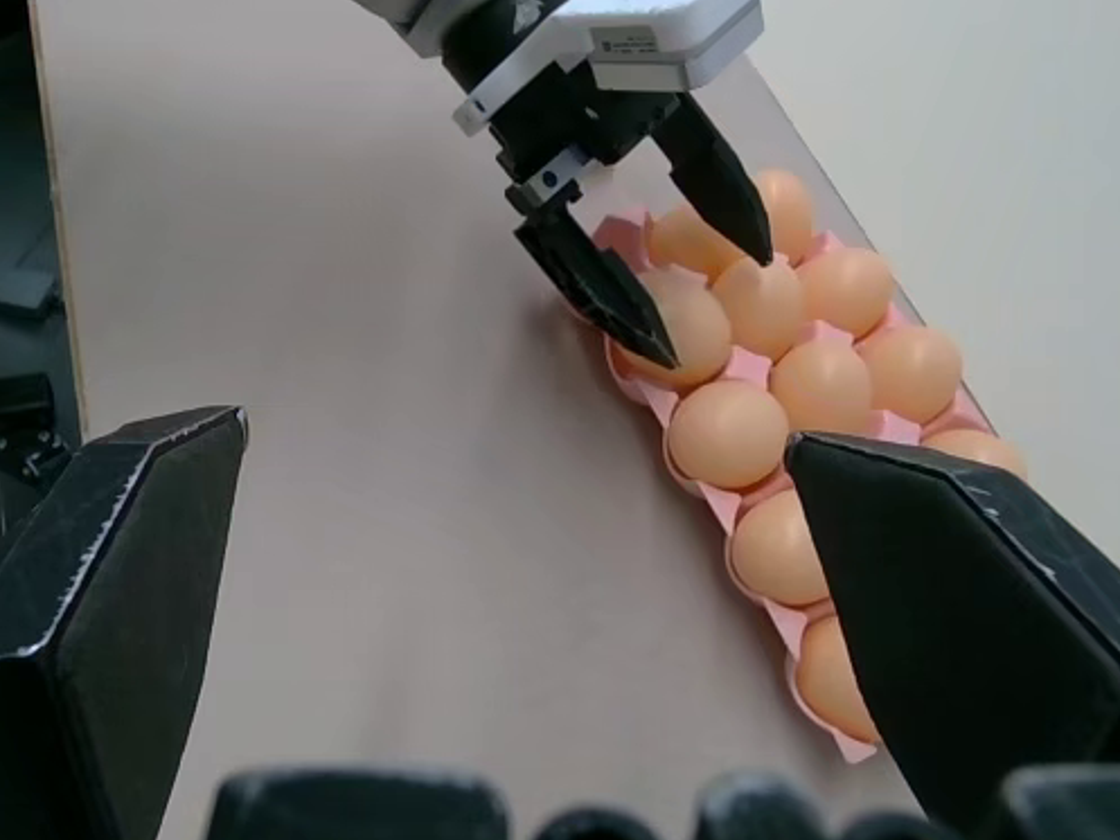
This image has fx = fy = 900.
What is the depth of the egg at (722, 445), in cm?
33.2
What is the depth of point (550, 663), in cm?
30.6
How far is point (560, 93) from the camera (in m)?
0.284
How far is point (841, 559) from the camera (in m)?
0.094
